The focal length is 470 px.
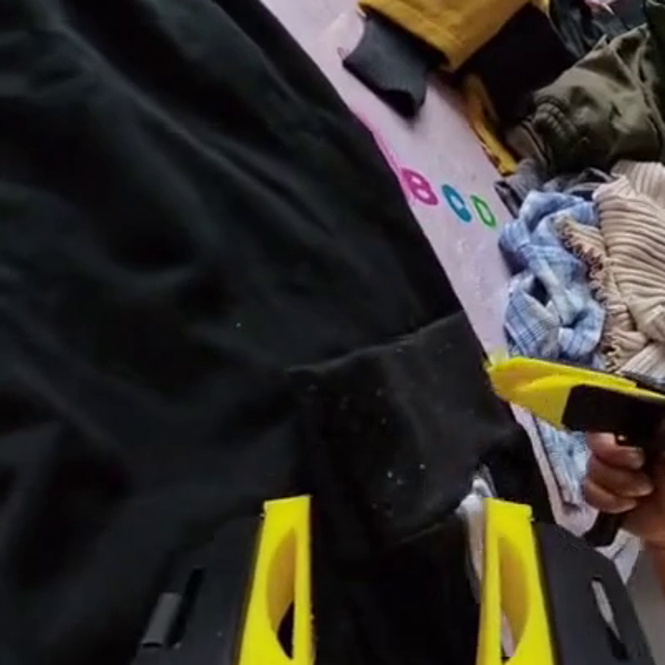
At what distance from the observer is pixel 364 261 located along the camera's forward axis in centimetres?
24.3

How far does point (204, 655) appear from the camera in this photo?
0.066 metres

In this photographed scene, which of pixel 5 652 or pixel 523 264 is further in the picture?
pixel 523 264

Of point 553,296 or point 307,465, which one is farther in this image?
point 553,296

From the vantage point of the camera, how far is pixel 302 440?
0.170 meters

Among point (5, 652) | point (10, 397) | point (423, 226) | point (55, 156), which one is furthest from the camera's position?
point (423, 226)

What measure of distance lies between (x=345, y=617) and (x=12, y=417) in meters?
0.127

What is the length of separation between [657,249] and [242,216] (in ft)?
1.457

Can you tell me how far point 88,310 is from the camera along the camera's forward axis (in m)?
0.145

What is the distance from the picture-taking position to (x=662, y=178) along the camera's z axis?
0.516 metres

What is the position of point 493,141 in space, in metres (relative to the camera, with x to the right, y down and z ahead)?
(0.191, -0.254, 0.575)

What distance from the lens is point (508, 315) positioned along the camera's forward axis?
1.210 feet

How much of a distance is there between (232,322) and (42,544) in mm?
103

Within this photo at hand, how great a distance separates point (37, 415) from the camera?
0.387 ft

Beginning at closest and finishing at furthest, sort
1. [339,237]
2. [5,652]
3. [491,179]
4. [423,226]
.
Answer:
[5,652] → [339,237] → [423,226] → [491,179]

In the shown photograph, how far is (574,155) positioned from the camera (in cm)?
52.2

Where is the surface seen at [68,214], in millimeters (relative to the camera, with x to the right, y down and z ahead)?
(-92, -48, 158)

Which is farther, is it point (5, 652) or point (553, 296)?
point (553, 296)

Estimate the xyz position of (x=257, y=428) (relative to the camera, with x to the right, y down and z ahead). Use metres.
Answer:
(-0.027, 0.033, 0.162)

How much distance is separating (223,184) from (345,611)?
0.183 metres

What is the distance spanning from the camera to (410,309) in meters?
0.250

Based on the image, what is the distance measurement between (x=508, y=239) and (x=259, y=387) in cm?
33.2
